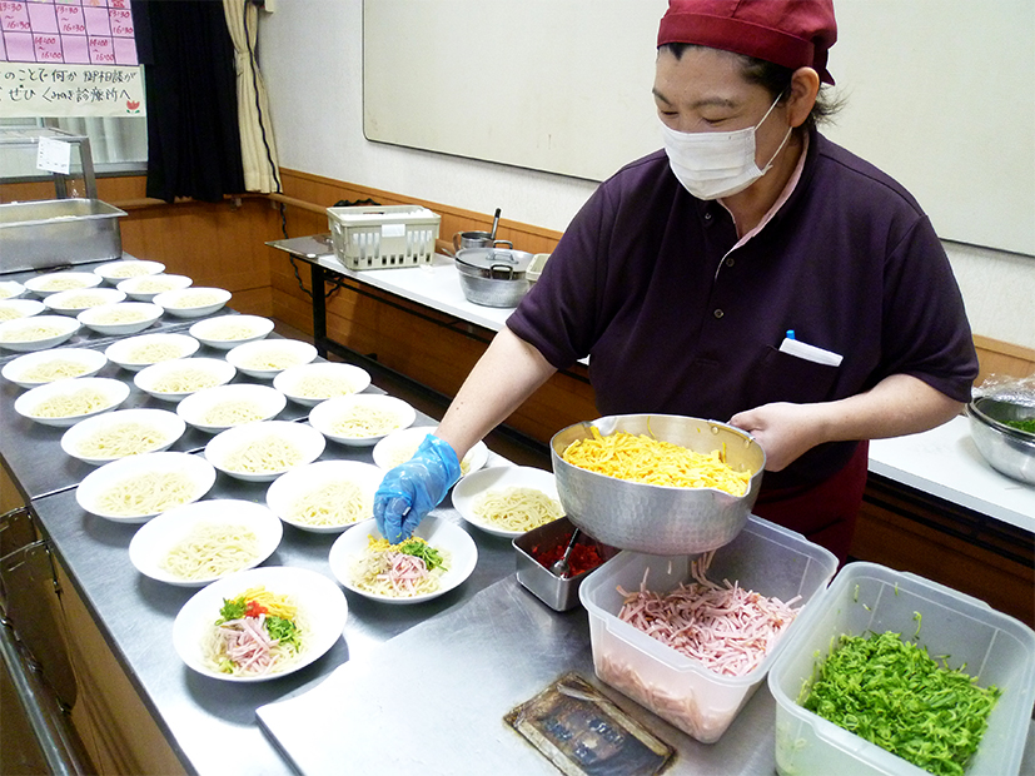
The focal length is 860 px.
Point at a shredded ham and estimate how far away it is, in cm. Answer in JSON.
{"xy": [698, 636], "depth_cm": 105.3}
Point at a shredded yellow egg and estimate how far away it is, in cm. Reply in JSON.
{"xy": [655, 462], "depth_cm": 109.2}
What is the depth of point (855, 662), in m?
0.99
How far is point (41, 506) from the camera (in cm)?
146.7
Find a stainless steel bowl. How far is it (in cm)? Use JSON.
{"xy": [657, 502], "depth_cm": 97.8}
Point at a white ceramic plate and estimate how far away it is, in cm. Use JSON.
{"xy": [275, 581], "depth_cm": 124.1}
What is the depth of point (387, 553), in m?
1.29
